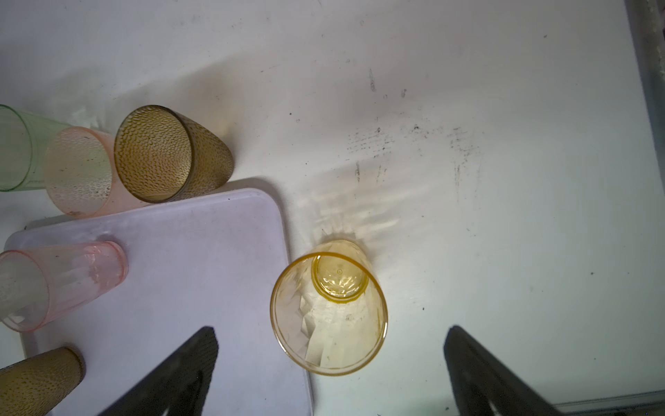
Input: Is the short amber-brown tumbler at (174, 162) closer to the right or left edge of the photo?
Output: Left.
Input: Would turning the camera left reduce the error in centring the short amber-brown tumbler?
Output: Yes.
